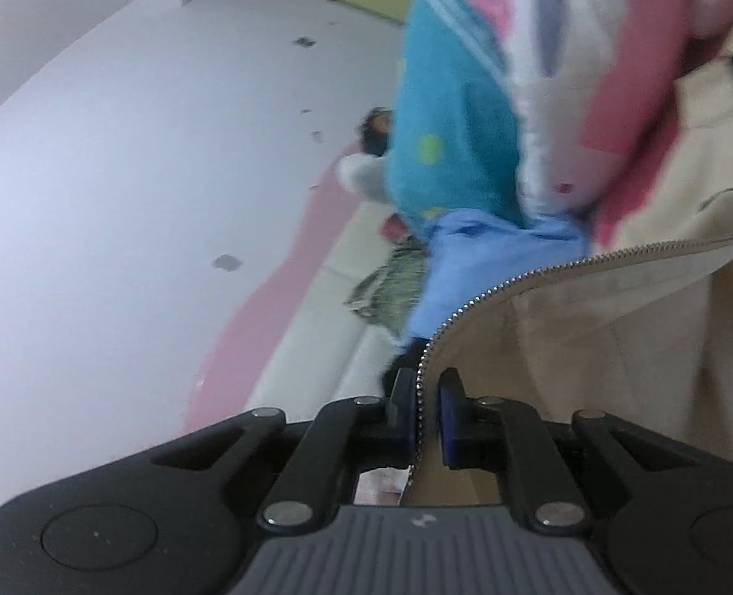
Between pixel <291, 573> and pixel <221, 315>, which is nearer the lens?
Pixel <291, 573>
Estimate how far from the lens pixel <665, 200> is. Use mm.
360 millimeters
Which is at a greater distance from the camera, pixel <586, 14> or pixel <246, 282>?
Pixel <246, 282>
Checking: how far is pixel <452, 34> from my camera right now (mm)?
636 millimeters
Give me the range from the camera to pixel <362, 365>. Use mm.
1224 millimeters
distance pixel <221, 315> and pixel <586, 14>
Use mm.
1235 millimeters
